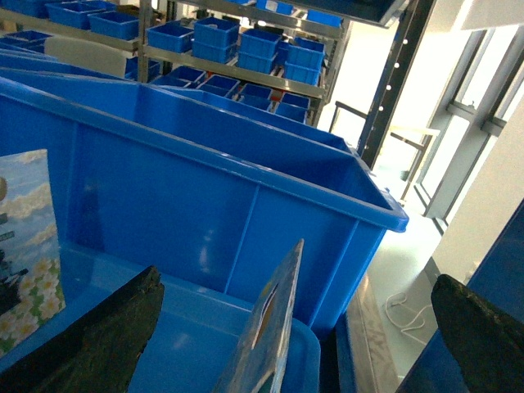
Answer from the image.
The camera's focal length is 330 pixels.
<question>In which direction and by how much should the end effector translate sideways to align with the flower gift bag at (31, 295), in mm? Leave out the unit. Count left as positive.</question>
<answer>206</answer>
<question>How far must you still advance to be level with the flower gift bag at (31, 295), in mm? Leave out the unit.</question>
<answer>118</answer>
